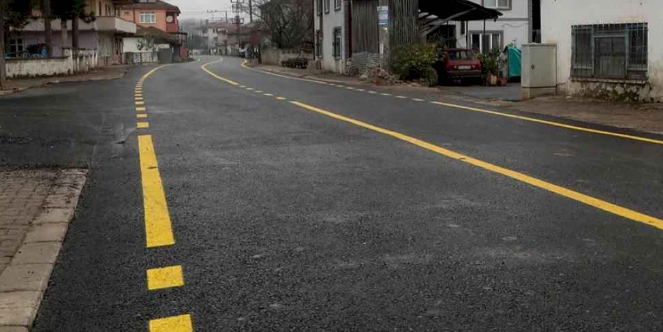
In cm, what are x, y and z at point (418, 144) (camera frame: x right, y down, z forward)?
(109, -27, 1029)

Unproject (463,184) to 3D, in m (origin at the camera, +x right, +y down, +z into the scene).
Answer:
(1.19, 0.17, 7.39)

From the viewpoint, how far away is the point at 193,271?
475 cm

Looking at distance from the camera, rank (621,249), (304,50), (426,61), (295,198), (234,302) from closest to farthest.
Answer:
(234,302)
(621,249)
(295,198)
(426,61)
(304,50)

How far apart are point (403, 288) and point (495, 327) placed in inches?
27.4

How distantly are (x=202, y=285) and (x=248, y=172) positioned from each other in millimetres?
3764

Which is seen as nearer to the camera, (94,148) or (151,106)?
(94,148)

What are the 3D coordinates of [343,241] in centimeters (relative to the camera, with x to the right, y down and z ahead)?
(8, 49, 533)

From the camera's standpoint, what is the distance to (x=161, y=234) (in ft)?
18.5

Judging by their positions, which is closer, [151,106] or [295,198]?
[295,198]

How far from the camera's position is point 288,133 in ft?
38.5

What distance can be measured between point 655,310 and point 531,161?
4.97 meters

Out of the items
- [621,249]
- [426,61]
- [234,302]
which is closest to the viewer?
[234,302]

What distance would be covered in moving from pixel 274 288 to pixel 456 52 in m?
26.4

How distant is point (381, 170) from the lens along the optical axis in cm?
825

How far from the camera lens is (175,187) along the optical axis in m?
7.46

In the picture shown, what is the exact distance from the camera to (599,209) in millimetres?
6203

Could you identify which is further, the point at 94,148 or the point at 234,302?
the point at 94,148

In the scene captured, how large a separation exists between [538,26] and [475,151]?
37.3 meters

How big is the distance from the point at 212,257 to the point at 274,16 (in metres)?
68.6

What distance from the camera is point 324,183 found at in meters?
7.49

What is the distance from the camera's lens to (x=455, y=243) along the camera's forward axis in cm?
524

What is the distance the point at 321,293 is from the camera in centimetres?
427
